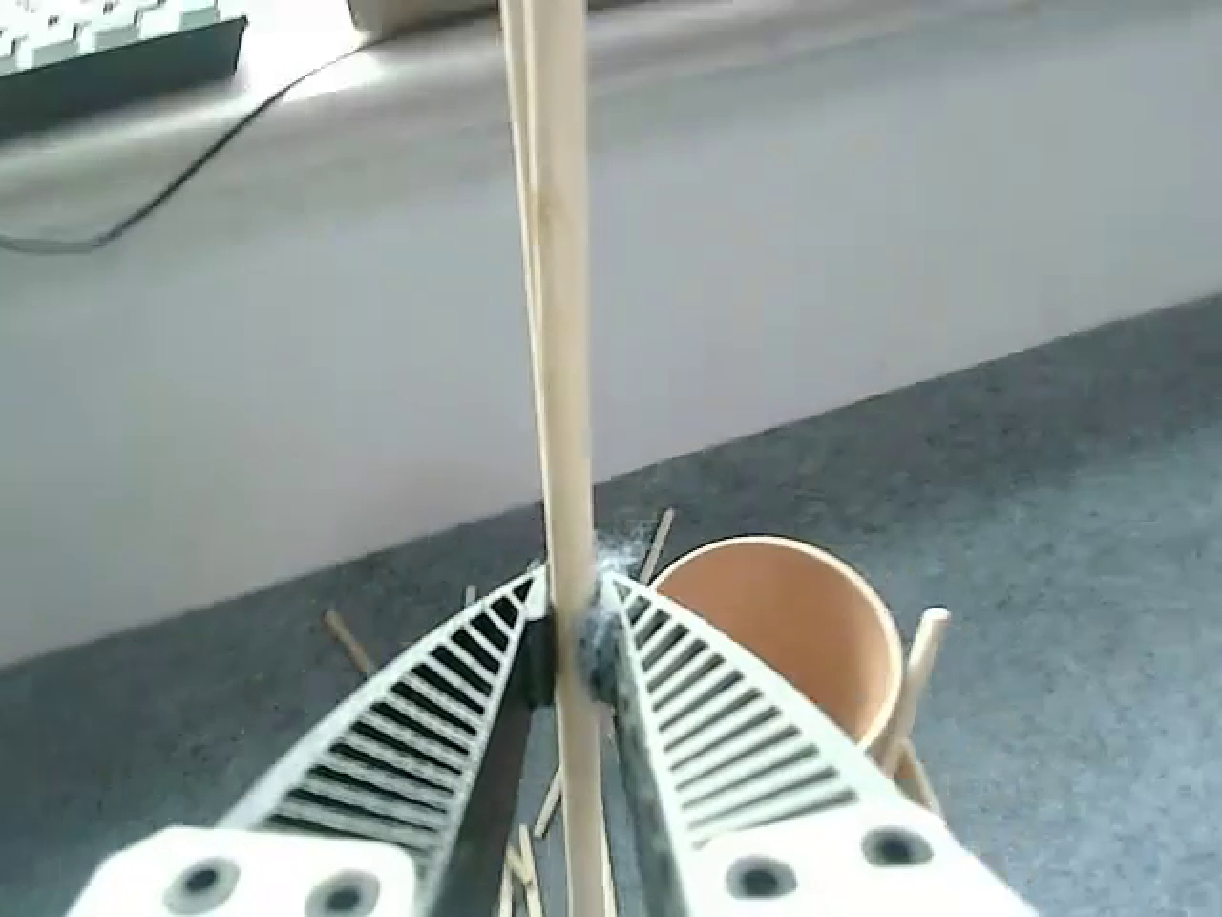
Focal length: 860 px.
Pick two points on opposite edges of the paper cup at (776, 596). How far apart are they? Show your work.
True size ~ 6.5 cm
Opposite edges: (707, 545), (900, 689)
Size in the image = sqrt((900 - 707)**2 + (689 - 545)**2) = 241 px
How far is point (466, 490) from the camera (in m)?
0.505
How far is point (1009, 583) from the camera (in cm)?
45.4
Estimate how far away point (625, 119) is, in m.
0.378
